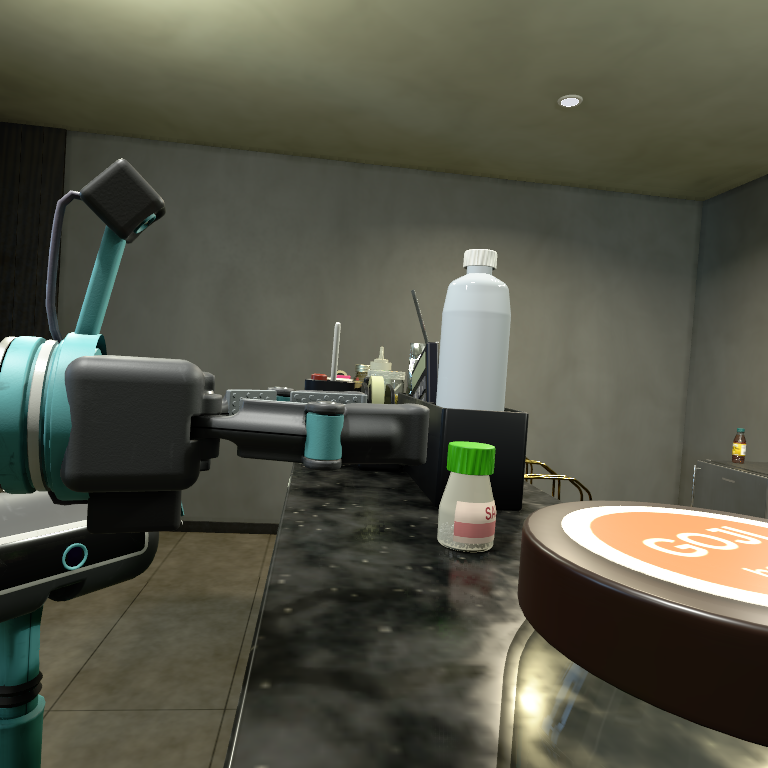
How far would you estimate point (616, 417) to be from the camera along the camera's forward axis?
4.41 meters

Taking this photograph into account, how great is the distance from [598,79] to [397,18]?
106.7cm

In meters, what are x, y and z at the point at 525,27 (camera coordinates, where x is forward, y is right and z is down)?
(2.382, 0.603, -1.519)

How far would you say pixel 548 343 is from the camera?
431.6 cm

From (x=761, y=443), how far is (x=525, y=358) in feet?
5.38

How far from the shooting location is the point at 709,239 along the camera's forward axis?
170.15 inches

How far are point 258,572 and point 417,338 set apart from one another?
1969 mm

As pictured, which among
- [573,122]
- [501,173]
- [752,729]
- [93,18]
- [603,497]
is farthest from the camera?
[603,497]

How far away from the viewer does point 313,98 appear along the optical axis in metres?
3.15

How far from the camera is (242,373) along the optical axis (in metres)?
4.04

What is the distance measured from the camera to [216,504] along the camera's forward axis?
13.309ft

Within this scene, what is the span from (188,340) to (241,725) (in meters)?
4.03

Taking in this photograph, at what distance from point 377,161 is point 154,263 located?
1.75 meters

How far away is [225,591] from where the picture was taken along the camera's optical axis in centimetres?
304.9

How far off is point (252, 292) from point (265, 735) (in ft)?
13.14

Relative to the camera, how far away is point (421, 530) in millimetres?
498

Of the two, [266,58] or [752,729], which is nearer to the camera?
[752,729]

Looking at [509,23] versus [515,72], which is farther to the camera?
[515,72]

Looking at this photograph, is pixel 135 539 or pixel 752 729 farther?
pixel 135 539

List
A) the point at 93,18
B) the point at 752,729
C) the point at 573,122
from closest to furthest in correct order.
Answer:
the point at 752,729, the point at 93,18, the point at 573,122

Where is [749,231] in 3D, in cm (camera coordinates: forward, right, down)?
(392.0, 256.3, -106.9)

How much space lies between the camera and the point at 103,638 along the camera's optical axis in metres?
2.47

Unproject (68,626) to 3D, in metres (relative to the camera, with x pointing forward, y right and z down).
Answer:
(2.552, -1.440, 1.107)
